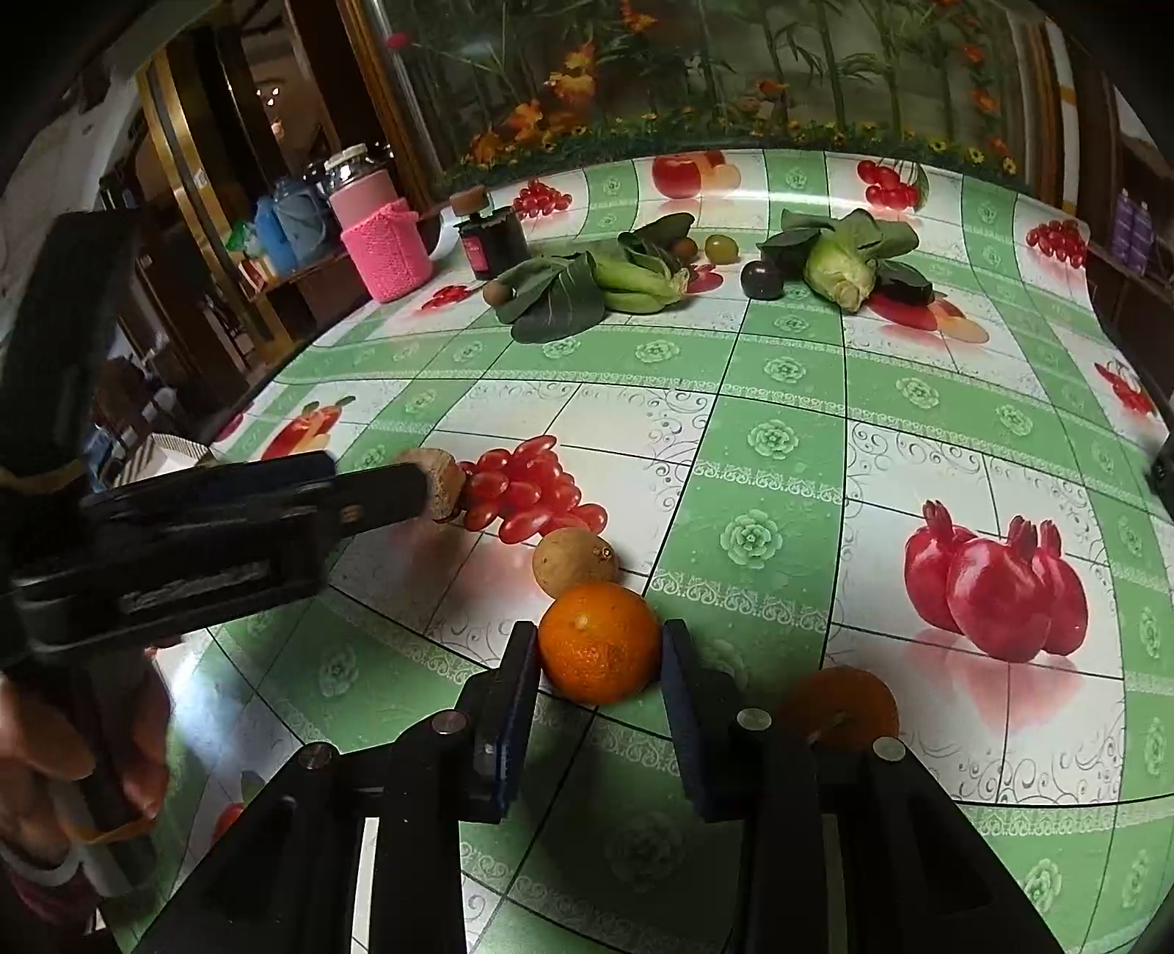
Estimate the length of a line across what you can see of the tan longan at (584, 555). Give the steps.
Actual size ≈ 2.5 cm
Edges: (532, 570), (614, 548)
Size in pixels = √((614 - 532)² + (570 - 548)²) = 85 px
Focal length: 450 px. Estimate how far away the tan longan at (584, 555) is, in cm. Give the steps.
Depth = focal length × actual size / size in pixels = 450 × 2.5 / 85 = 13.2 cm
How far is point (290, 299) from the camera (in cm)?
155.9
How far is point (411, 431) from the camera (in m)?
0.23
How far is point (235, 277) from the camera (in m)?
1.35
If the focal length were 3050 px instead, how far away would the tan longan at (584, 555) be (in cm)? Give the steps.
Depth = focal length × actual size / size in pixels = 3050 × 2.5 / 85 = 89.7 cm
